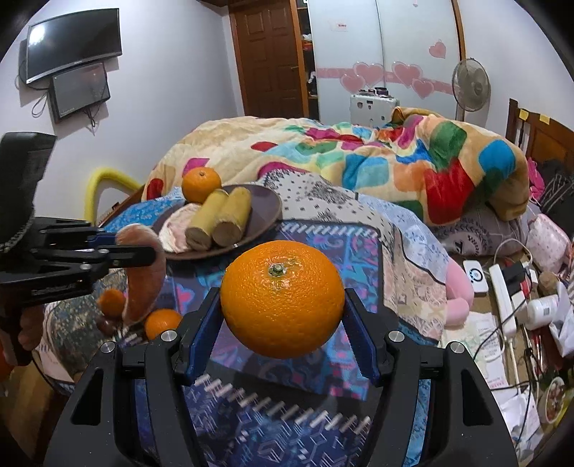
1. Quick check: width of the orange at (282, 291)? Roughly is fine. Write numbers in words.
six centimetres
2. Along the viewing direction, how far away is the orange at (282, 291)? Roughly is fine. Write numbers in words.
nine centimetres
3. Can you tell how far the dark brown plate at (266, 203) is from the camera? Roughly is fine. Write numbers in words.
thirty-one centimetres
